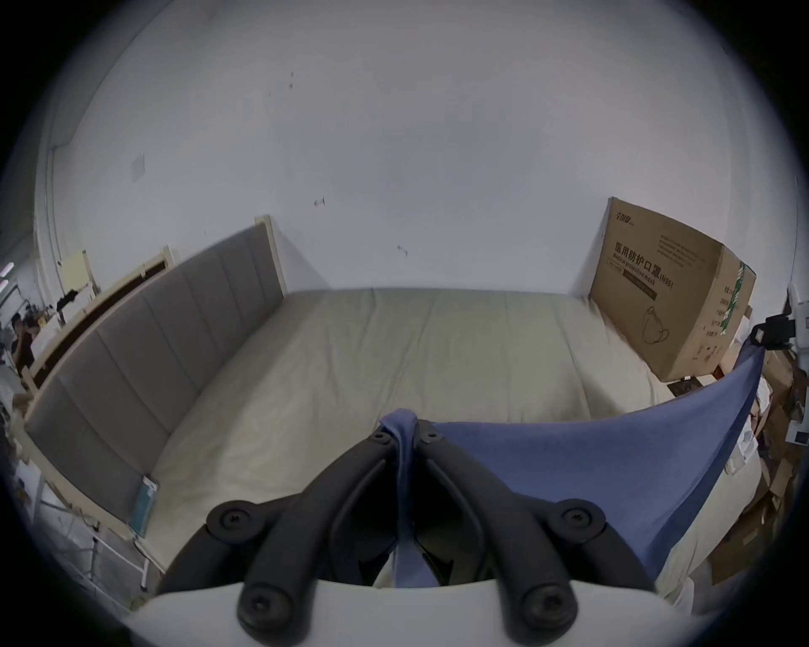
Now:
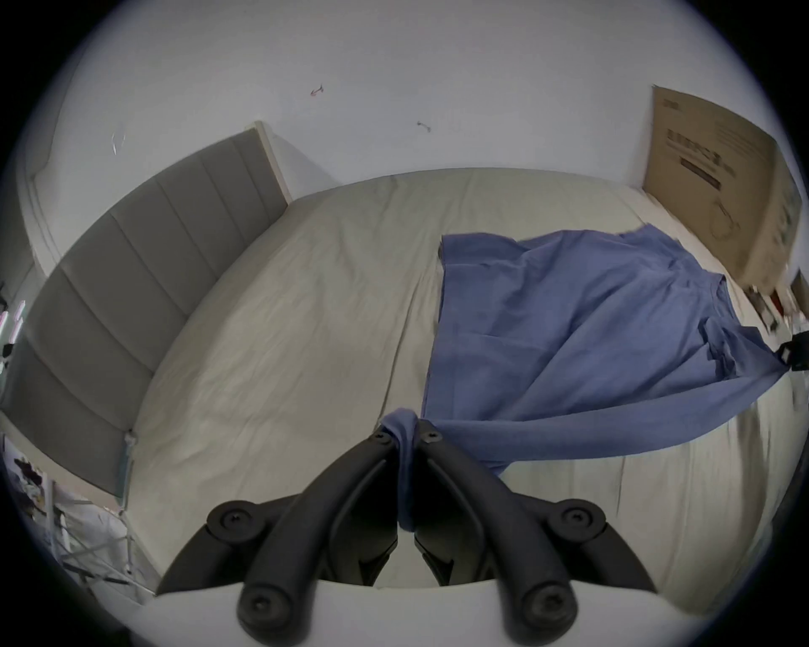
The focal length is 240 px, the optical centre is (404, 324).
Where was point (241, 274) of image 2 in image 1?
[248, 367]
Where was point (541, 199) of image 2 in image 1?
[483, 332]
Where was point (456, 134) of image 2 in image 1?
[428, 258]
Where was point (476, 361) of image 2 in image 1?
hidden
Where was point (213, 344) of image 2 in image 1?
[232, 426]
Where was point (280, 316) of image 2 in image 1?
[287, 419]
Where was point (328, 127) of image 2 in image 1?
[325, 236]
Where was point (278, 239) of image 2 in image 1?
[278, 340]
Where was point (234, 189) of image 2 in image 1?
[242, 283]
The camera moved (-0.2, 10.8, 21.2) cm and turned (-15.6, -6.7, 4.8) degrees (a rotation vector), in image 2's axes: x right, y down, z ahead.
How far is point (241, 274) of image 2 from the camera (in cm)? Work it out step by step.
In image 1: (248, 367)
Lens distortion: too large to triangulate
Depth ≈ 48.9 cm
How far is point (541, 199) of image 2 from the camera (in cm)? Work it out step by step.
In image 1: (483, 332)
Lens distortion: too large to triangulate
Depth ≈ 46.9 cm
